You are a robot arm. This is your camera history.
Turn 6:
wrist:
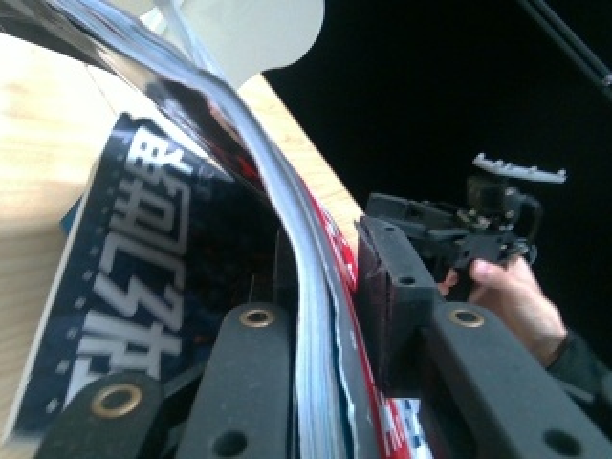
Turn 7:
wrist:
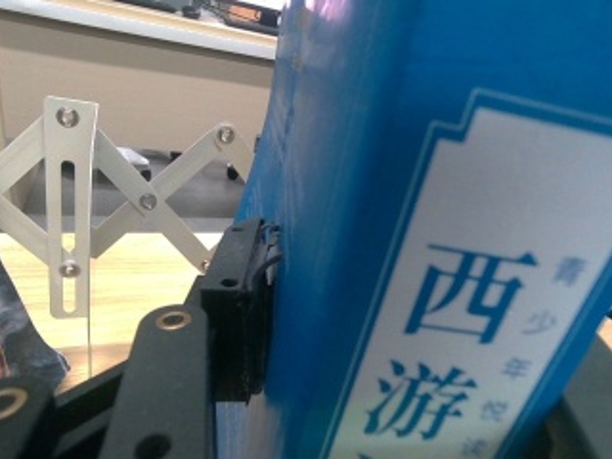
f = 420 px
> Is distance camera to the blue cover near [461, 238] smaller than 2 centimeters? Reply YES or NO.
NO.
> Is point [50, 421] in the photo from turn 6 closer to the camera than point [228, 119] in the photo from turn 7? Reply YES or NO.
YES.
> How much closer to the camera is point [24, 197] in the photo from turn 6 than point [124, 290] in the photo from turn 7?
9 centimeters.
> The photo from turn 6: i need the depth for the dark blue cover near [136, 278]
18 centimeters.
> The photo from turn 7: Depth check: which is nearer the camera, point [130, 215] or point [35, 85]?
Point [130, 215].
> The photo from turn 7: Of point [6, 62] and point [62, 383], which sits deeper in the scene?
Point [6, 62].
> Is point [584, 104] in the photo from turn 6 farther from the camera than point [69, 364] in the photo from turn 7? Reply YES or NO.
YES.
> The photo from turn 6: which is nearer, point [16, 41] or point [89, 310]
Point [89, 310].
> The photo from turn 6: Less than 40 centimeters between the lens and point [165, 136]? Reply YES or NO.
YES.
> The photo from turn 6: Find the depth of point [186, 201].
24 centimeters.
